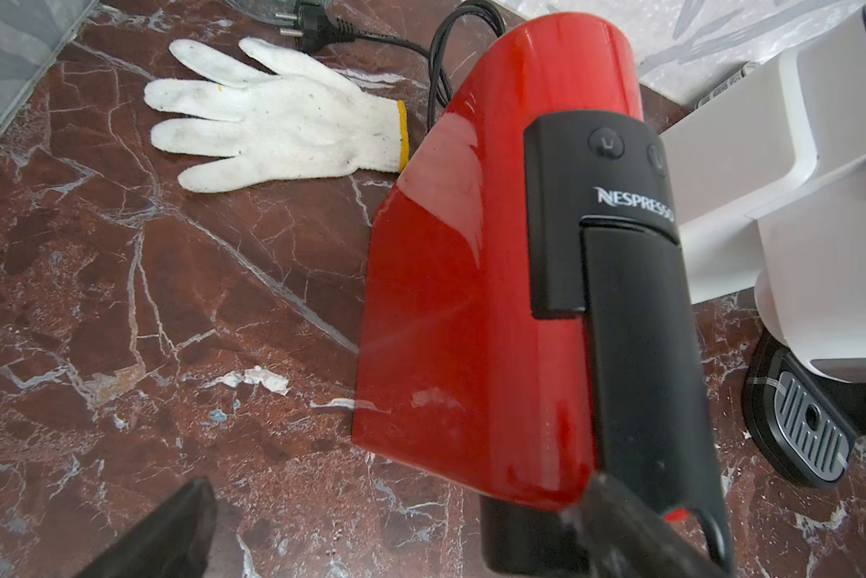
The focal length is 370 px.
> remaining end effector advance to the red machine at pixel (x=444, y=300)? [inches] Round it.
4in
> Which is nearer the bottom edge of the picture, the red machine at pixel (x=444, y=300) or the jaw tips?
The jaw tips
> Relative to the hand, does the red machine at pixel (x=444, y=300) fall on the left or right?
Right
